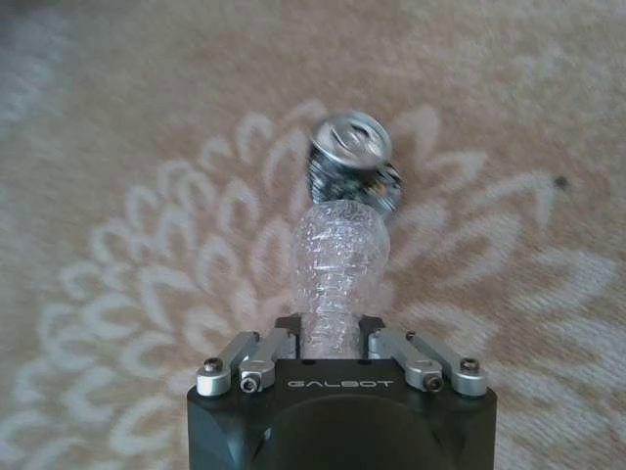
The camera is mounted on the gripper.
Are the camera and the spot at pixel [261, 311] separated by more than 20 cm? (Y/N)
Y

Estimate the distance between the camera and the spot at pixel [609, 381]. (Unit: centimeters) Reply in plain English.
Maybe 18.9 cm.

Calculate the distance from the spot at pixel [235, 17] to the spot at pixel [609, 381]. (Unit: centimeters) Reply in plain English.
Best guess: 47.1 cm.

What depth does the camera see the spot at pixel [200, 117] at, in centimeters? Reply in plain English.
Roughly 38.3 cm.

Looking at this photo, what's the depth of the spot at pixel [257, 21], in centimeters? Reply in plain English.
It's about 41.7 cm away.

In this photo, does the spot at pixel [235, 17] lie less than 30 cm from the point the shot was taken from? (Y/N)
N

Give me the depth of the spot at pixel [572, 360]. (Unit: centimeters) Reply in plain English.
I'd say 19.7 cm.

